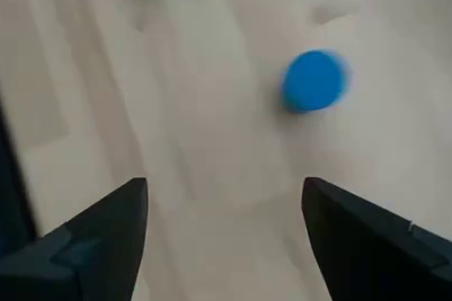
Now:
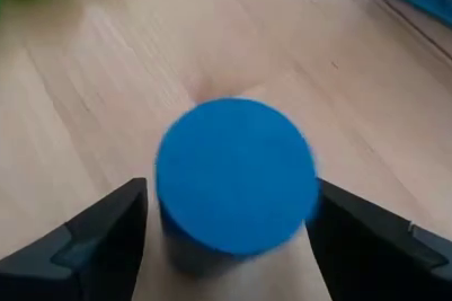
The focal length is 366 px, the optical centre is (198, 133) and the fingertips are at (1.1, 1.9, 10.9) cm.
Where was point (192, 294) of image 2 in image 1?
[291, 122]
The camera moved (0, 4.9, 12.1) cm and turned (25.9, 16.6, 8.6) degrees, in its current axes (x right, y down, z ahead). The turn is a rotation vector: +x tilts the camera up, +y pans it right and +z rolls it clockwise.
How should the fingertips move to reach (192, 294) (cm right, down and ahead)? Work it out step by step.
Same point in image 1: (291, 122)
Lens distortion: small
Without the rotation = (291, 122) rotated by (-25.9, -16.6, -8.6) degrees = (195, 288)
Parallax in y = 288 − 294 = -6 px, too small to triangulate
Depth by eye ≈ 11.2 cm
Right of the camera = (x − centre x) × depth ÷ focal length = (192 − 198) × 11.2 ÷ 366 = -0.2 cm
Down from the camera = (y − centre y) × depth ÷ focal length = (294 − 133) × 11.2 ÷ 366 = 4.9 cm
Offset = (right, down, depth) − fingertips = (-0.2, 4.9, 11.2) − (1.1, 1.9, 10.9) = (-1.3, 3.0, 0.3) cm
Between the fingers? no
